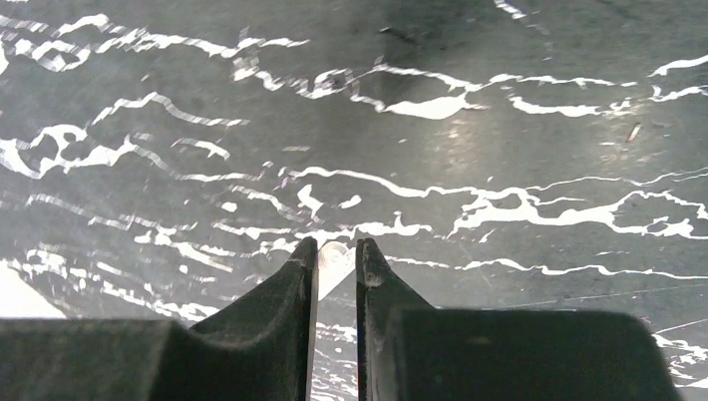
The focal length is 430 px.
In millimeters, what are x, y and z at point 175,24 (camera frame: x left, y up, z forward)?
(64, 63, 154)

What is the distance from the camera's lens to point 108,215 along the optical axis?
262 millimetres

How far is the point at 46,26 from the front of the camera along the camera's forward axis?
0.553 ft

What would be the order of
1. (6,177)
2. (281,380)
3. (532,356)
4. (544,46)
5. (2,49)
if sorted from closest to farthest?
(532,356) < (281,380) < (544,46) < (2,49) < (6,177)

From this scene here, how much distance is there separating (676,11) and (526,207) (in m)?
0.09

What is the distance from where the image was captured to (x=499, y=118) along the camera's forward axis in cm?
14.9

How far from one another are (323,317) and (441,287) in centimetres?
9.6

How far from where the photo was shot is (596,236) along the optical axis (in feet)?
0.58

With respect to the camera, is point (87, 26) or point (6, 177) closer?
point (87, 26)

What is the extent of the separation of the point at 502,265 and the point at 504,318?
0.604ft

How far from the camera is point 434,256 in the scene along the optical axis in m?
0.21

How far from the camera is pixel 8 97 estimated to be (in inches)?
8.08

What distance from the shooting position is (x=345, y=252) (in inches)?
9.00

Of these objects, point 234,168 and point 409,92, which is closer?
point 409,92

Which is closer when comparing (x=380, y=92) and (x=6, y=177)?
(x=380, y=92)

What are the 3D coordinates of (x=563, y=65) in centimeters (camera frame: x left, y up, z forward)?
(-6.4, 4.1, 13.0)

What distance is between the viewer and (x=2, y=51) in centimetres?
18.4

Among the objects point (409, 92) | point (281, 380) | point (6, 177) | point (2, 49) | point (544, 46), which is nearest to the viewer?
point (281, 380)

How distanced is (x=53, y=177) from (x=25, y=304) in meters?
0.22

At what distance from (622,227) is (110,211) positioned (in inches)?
10.59

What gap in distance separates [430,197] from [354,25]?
79 millimetres

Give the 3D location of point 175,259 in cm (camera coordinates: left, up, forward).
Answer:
(11.6, -3.9, 28.3)

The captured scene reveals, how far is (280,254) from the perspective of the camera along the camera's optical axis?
0.813 ft
